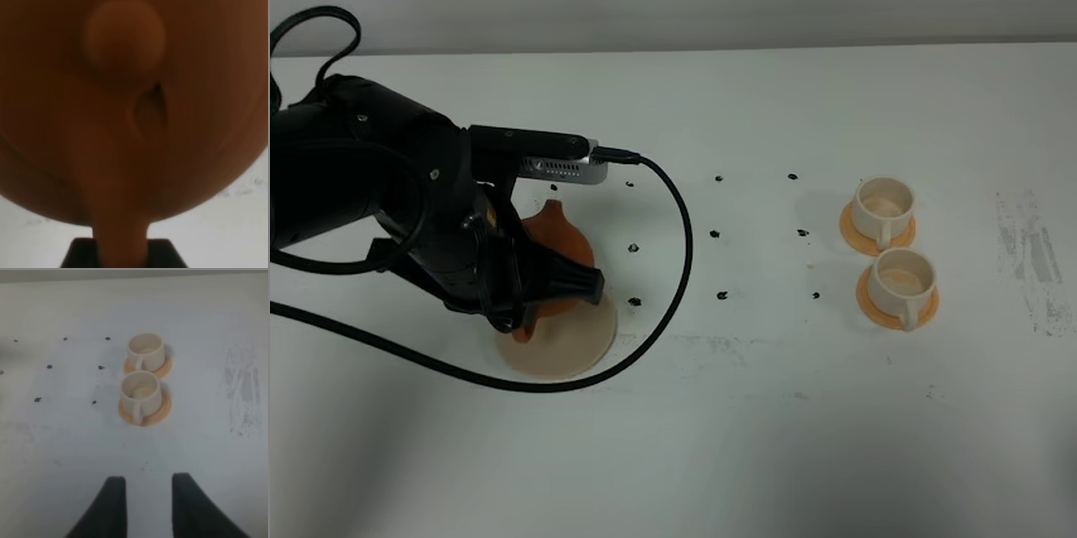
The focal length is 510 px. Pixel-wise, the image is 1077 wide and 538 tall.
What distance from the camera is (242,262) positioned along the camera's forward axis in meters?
0.222

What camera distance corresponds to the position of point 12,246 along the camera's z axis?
0.209 meters

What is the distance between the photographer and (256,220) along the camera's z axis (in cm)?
21.9

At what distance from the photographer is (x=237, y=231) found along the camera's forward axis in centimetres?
21.9

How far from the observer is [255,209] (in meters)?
0.218

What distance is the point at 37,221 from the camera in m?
0.208
